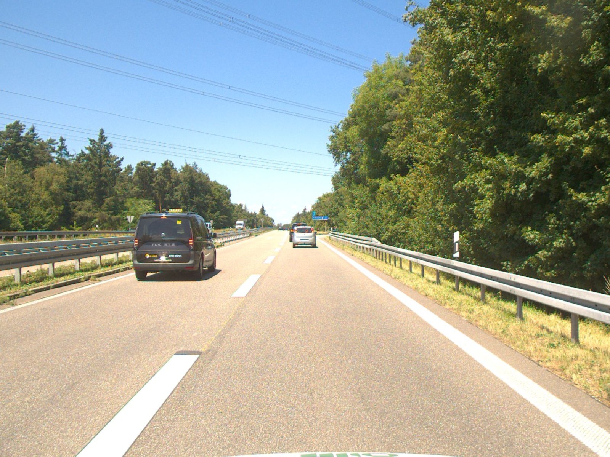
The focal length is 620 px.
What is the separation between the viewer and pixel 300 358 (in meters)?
7.33

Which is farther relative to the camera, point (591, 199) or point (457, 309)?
point (457, 309)

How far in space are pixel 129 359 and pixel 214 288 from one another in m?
8.79

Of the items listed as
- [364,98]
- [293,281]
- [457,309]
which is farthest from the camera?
[364,98]

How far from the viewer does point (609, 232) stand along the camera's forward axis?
35.4 feet

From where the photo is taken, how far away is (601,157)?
10457 mm

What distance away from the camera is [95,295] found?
46.3 ft

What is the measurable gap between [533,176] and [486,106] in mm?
2689

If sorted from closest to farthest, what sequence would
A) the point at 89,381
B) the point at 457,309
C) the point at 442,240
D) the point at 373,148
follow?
1. the point at 89,381
2. the point at 457,309
3. the point at 442,240
4. the point at 373,148

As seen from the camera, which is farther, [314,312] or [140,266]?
[140,266]

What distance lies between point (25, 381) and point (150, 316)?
180 inches

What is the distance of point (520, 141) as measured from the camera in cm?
1333

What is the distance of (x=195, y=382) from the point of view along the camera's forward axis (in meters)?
6.19

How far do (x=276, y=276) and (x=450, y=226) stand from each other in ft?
19.0

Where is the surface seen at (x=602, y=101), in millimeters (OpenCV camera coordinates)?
(4826, -1961, 9875)

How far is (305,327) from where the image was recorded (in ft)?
31.4

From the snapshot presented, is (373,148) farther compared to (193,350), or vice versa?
(373,148)

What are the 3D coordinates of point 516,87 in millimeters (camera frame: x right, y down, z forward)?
(4433, -2825, 12804)

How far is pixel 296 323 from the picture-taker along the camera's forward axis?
10.0 meters

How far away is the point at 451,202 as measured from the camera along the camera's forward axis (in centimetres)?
1843

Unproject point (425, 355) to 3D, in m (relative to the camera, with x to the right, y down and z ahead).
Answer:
(1.50, 1.50, 7.60)

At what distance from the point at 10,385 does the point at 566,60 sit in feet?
31.7

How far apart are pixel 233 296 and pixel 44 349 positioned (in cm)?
623
